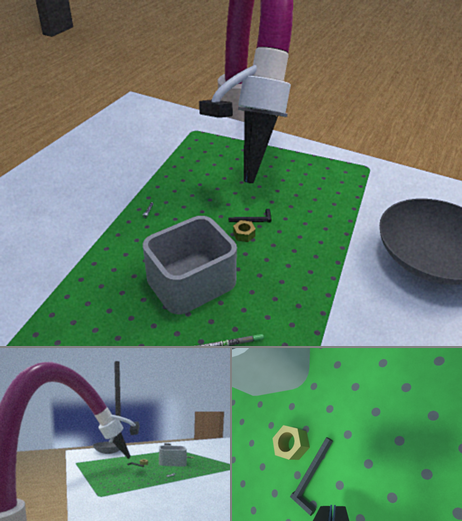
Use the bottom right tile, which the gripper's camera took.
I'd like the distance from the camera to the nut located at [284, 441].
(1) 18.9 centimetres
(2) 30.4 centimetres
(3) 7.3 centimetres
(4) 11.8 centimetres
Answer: (1)
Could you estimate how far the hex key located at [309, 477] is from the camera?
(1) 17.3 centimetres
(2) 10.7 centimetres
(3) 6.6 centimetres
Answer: (1)
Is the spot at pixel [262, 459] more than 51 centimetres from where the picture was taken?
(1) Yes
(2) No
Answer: (2)
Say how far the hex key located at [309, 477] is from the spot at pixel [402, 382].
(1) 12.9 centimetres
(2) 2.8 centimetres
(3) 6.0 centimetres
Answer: (1)
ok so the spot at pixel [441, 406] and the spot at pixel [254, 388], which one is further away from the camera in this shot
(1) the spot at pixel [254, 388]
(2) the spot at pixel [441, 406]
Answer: (1)
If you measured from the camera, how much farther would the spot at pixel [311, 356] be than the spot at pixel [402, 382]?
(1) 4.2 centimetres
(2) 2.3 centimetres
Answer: (1)
